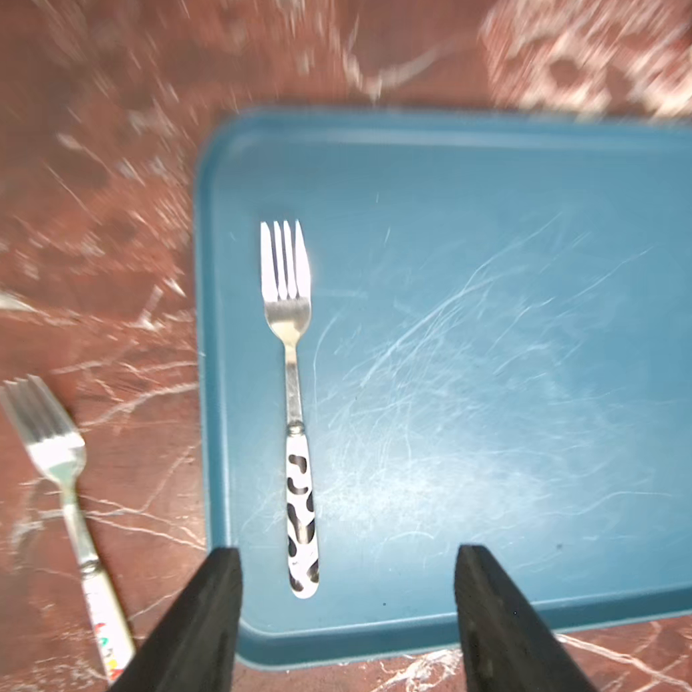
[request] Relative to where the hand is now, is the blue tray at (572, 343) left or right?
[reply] I'm going with right.
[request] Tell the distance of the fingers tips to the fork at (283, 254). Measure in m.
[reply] About 0.151 metres.
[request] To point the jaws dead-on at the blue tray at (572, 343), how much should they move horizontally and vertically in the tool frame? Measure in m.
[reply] Shift 0.127 metres right and 0.042 metres down.
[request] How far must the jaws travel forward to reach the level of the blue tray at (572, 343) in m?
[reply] Roughly 0.156 metres ahead of the tips.
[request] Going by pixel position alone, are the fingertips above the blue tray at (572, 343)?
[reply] No.
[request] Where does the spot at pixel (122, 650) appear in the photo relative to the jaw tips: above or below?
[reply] The spot at pixel (122, 650) appears below the jaw tips in the photo.
